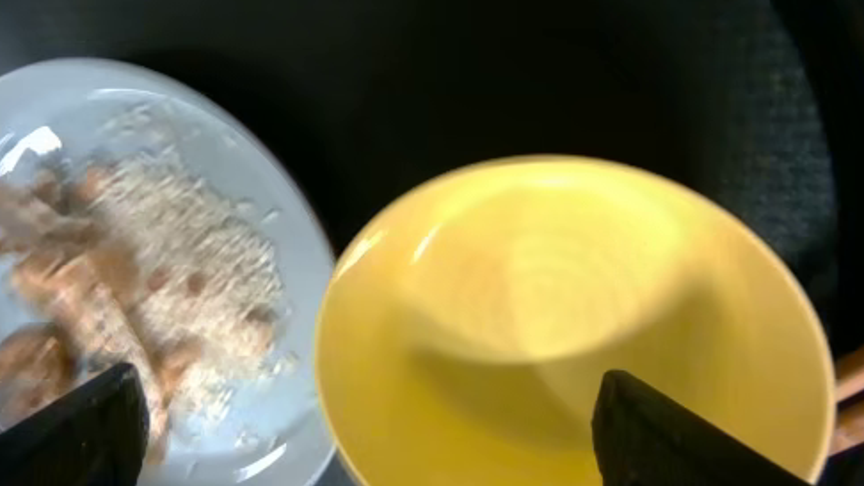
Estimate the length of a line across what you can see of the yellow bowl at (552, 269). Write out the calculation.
Physical span: about 11.6 cm
Edge pixels: (316, 335), (818, 327)
Span in the image = sqrt((818 - 316)^2 + (335 - 327)^2) = 502 px
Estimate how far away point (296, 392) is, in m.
0.216
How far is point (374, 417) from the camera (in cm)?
17.1
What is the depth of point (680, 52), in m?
0.155
